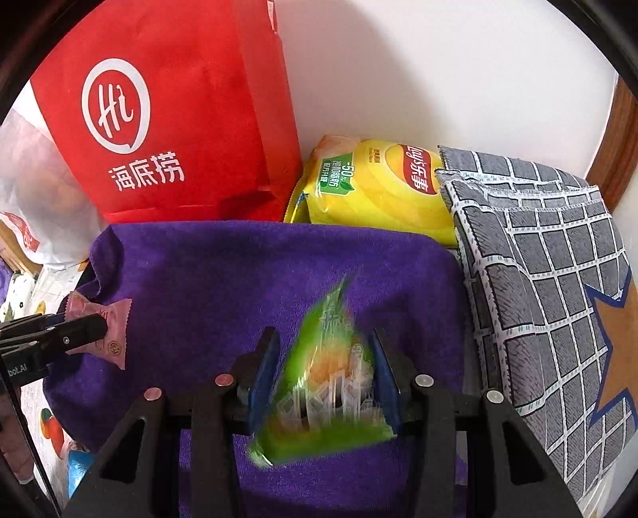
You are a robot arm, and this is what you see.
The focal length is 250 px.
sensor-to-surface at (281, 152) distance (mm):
171
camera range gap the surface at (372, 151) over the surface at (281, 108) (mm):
40
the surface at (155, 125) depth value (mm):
113
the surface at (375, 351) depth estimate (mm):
97
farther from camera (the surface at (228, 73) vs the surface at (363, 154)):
surface at (363, 154)
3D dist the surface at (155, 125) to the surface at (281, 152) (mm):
98
